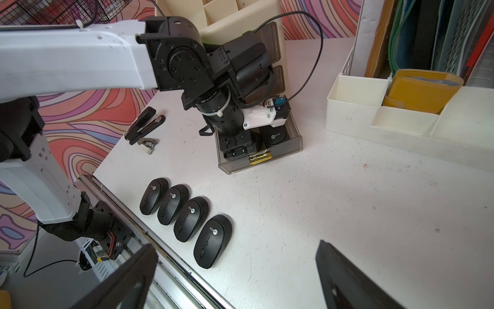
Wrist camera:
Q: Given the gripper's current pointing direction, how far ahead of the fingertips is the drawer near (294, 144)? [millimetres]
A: Around 290 mm to go.
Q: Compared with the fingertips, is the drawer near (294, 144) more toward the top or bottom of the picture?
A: The drawer near (294, 144) is nearer the top of the picture than the fingertips.
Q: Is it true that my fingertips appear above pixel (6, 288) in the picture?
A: Yes.
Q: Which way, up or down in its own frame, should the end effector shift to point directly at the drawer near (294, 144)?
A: You'd move down.
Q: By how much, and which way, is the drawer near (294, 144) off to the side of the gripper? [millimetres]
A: Approximately 120 mm to the right.
